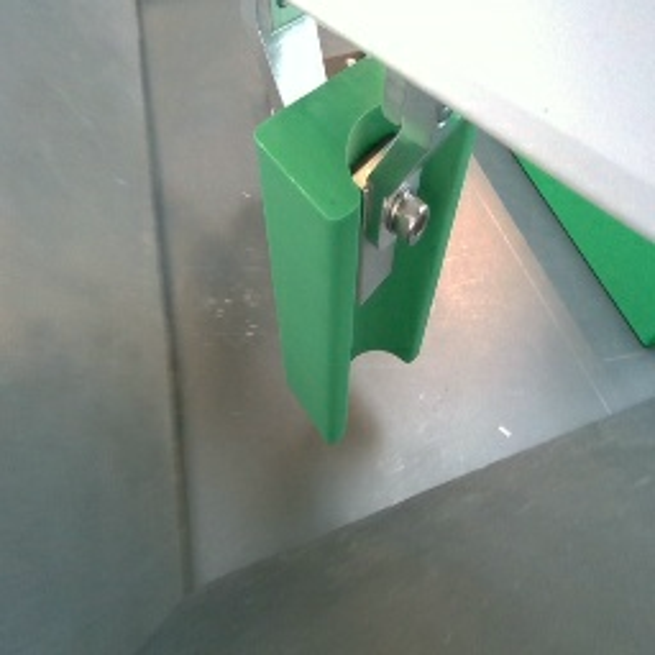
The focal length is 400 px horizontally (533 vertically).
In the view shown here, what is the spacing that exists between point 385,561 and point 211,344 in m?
0.15

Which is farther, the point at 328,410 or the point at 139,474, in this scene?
the point at 139,474

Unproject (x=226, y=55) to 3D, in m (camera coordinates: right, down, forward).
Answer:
(-0.096, -0.210, 0.408)

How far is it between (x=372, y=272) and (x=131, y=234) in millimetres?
196

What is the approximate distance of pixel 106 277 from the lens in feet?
0.77

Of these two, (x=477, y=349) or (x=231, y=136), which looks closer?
(x=477, y=349)

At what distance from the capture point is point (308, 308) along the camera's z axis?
0.13 m

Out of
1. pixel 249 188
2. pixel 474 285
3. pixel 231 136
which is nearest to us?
pixel 474 285

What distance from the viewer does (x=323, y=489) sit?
0.22 metres

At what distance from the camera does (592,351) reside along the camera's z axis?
0.844ft

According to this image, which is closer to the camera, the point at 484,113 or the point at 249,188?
the point at 484,113

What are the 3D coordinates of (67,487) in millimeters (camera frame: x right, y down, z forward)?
(-109, 52, 171)

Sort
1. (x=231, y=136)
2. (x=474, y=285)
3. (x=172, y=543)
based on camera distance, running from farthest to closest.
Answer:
(x=231, y=136) → (x=474, y=285) → (x=172, y=543)

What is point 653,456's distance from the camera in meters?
0.19

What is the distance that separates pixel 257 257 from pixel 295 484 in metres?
0.13

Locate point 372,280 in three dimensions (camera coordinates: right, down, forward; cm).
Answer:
(1.8, -1.2, 13.9)

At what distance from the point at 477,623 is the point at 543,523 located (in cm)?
5.5

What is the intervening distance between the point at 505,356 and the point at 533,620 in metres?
0.15

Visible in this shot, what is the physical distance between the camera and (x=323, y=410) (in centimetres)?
15.7

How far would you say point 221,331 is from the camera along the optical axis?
0.862ft

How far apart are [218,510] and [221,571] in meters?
0.02

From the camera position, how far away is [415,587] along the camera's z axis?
0.15 m

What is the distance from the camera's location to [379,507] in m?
0.21
